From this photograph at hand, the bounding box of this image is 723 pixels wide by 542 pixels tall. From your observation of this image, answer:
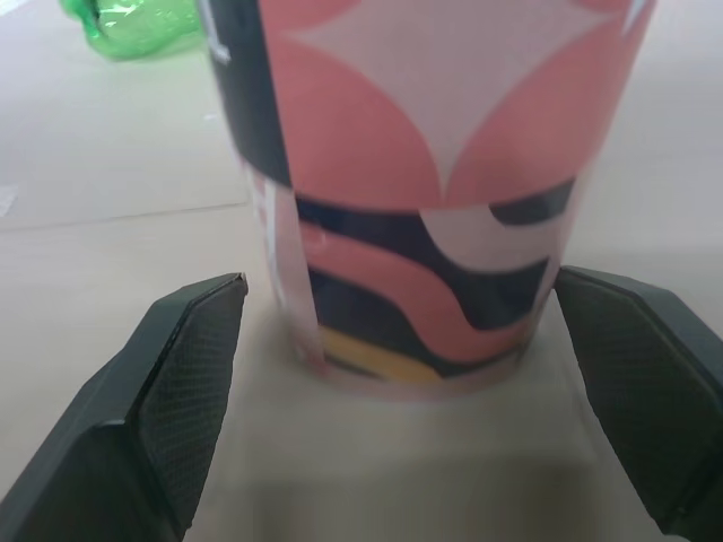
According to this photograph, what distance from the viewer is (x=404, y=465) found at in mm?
87

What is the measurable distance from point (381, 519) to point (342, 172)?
0.062 meters

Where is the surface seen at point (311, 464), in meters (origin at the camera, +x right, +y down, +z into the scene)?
(-0.010, 0.038, 0.088)

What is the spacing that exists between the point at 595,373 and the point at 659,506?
23 mm

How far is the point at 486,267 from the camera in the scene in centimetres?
7.0

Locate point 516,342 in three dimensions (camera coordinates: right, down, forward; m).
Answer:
(0.032, 0.015, 0.091)

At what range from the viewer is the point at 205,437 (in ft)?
0.242

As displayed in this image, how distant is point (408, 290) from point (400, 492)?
0.040 metres

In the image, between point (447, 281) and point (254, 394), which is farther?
point (254, 394)

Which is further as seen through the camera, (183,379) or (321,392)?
(321,392)

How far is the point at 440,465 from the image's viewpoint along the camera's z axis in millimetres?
87

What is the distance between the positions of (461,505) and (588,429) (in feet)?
0.103

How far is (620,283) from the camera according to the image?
3.02 inches

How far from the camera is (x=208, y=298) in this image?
79mm

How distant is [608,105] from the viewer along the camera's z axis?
0.065 m

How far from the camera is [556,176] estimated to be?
0.206 ft

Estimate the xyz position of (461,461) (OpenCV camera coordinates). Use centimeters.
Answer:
(2.0, 3.7, 8.7)

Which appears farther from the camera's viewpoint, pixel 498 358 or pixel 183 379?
pixel 498 358

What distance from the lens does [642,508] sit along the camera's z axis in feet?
0.253

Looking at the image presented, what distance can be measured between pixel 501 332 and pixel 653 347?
0.025 meters

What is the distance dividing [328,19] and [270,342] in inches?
3.13
